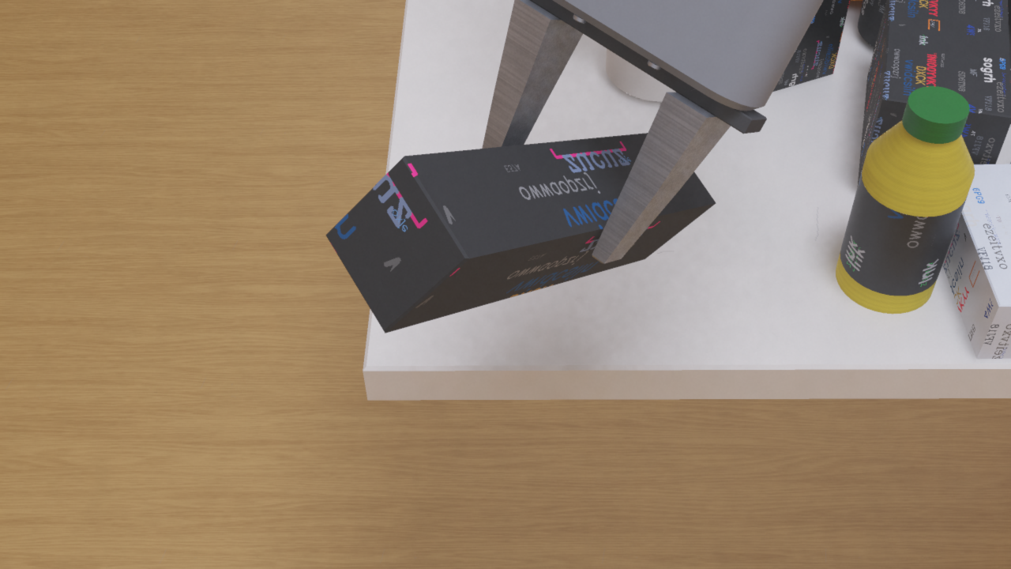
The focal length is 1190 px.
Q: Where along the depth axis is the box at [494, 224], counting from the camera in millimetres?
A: 386 mm
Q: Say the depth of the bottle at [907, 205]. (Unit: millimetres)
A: 613 mm
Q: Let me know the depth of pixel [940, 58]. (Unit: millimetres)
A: 708 mm
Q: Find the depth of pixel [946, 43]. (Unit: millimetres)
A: 717 mm
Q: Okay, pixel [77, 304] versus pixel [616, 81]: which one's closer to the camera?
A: Pixel [616, 81]
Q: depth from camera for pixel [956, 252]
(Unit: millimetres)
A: 673 mm
